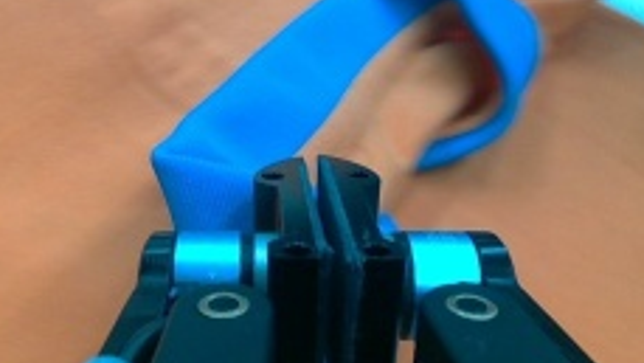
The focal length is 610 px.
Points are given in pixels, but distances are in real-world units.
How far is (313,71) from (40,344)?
0.119 meters

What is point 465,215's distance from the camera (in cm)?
21.2

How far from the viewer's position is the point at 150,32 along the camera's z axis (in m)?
0.233

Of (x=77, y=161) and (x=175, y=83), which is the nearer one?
(x=77, y=161)

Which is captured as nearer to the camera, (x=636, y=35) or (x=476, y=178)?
(x=476, y=178)

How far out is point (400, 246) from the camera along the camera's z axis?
8.9 centimetres

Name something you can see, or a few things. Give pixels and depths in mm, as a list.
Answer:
- blue collar [336, 80]: 207 mm

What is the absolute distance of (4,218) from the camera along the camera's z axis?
165mm

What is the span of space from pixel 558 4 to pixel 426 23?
94 millimetres

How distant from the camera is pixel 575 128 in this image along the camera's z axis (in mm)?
263

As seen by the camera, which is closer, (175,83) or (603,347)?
(603,347)

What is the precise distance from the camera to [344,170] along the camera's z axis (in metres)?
0.109

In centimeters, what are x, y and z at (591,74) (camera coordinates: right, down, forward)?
(12.2, -4.8, 29.4)

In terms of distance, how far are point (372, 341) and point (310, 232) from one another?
0.018 metres

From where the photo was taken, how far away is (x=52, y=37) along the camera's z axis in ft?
0.697

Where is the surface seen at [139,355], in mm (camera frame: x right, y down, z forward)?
(-23, 22, 73)

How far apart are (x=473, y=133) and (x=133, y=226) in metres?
0.121

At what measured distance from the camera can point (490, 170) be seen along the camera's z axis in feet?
0.758
